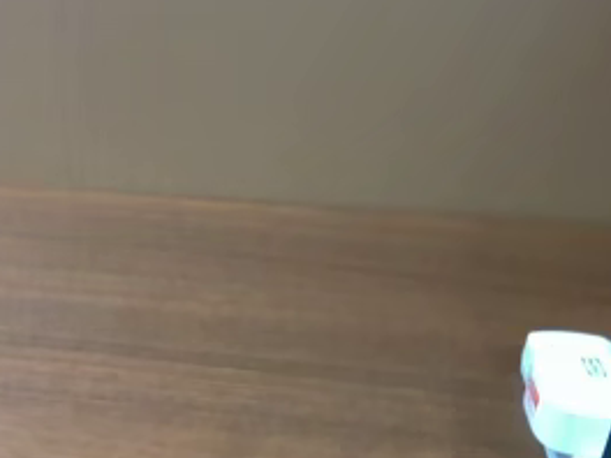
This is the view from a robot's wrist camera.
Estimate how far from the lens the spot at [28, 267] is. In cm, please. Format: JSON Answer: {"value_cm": 51.9}
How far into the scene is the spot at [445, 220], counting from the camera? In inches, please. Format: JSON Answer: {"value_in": 24.7}
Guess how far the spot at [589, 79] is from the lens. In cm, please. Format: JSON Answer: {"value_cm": 59.0}
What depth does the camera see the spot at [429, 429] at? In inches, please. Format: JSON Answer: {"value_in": 15.6}
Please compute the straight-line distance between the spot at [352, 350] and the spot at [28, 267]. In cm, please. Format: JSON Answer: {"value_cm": 23.7}
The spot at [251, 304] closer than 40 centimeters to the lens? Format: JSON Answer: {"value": false}
